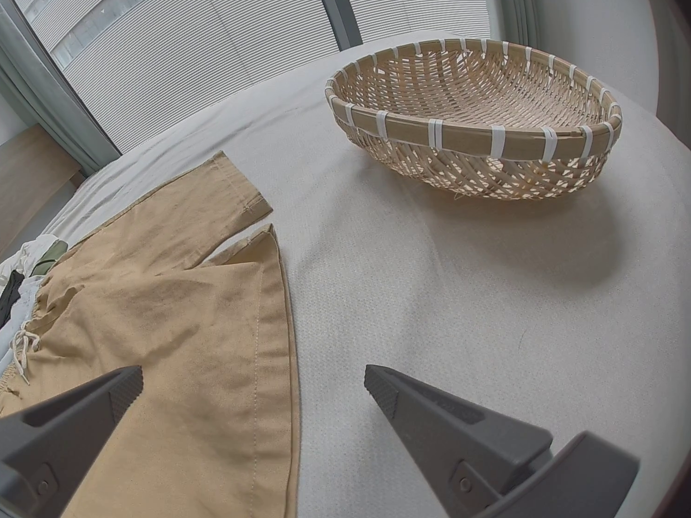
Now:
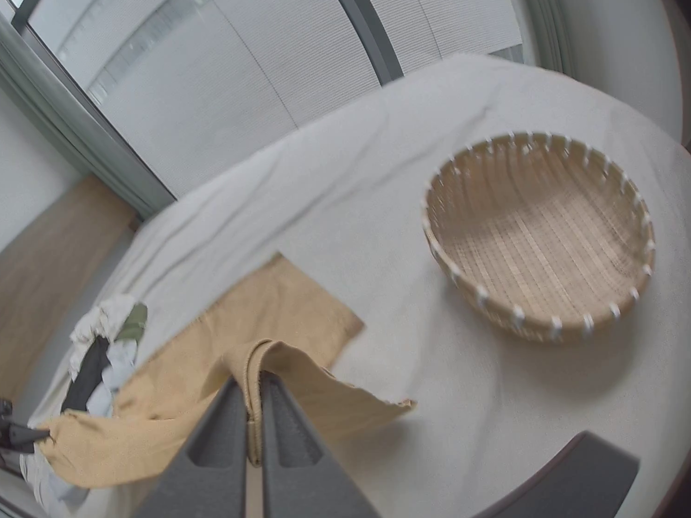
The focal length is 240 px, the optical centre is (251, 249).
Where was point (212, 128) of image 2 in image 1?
[164, 81]
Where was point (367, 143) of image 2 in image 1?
[307, 86]
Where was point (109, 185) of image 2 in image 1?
[55, 136]
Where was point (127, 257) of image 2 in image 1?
[64, 209]
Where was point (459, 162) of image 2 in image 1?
[382, 62]
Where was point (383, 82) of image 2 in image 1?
[342, 51]
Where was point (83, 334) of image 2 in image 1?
[3, 275]
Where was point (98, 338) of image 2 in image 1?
[14, 274]
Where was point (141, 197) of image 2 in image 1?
[87, 153]
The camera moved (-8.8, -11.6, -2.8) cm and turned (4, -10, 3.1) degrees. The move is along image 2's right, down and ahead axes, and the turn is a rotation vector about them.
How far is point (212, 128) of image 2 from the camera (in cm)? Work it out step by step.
Match in image 1: (164, 81)
Lens distortion: too large to triangulate
Estimated depth: about 118.3 cm
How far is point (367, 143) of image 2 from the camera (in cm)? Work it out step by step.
Match in image 1: (307, 86)
Lens distortion: too large to triangulate
Estimated depth: about 56.4 cm
